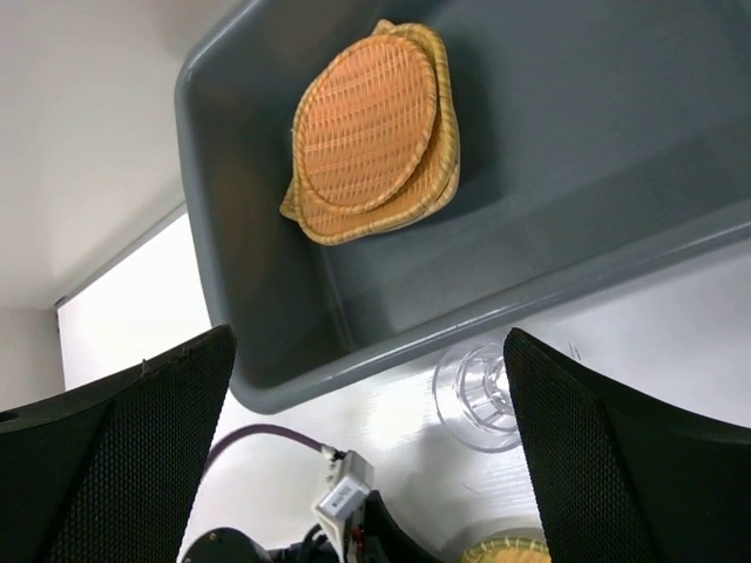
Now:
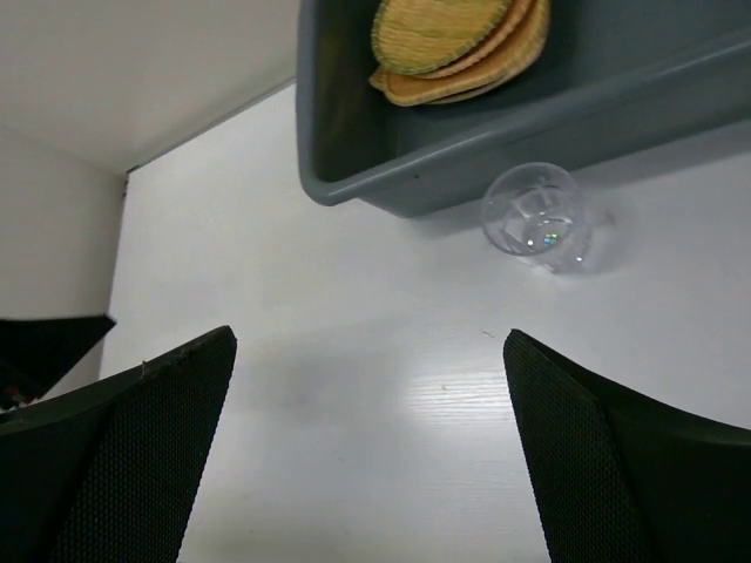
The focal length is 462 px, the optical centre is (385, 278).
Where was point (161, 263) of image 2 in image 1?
hidden
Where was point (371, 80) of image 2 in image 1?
[284, 210]
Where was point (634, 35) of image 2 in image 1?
[556, 135]
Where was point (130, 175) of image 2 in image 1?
[59, 310]
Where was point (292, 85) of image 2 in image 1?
hidden
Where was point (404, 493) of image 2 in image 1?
out of view
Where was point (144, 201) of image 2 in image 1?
[81, 339]
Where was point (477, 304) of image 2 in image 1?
[452, 454]
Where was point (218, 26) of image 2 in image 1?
[104, 168]
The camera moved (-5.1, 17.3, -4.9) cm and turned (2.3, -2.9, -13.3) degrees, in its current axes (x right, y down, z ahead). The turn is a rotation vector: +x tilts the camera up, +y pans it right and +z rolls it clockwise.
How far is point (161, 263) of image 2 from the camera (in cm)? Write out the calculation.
In image 1: hidden, so can't triangulate
Depth by eye ≈ 81.6 cm
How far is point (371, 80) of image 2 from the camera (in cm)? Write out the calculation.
In image 1: (284, 210)
Lens distortion: small
Without the rotation = (284, 210) rotated by (-2.3, 2.9, 13.3) degrees = (324, 211)
Disparity in y = 211 - 80 = 131 px
Pixels from centre = 211 - 278 = -67 px
Depth = (focal length × move down - pixels from centre × move ahead) / disparity = (462 × 17.3 - (-67) × (-4.9)) / 131 = (7992.6 - 328.3) / 131 = 7664.3 / 131 = 58.5 cm
